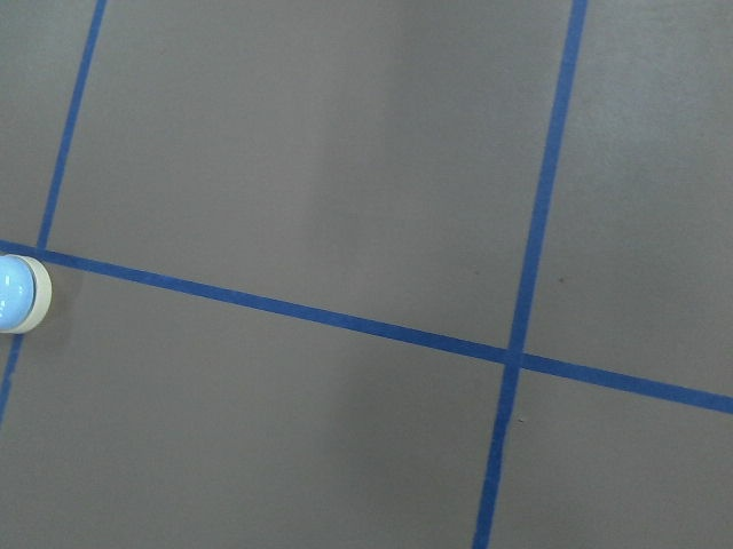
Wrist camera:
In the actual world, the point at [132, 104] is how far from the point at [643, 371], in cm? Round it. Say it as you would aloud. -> forty-four centimetres
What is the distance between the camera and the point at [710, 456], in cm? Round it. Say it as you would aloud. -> thirty-three centimetres
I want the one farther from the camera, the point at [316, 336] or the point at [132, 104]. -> the point at [132, 104]
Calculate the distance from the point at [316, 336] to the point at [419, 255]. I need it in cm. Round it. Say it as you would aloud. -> ten centimetres
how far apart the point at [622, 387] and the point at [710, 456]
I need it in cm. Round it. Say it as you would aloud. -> seven centimetres
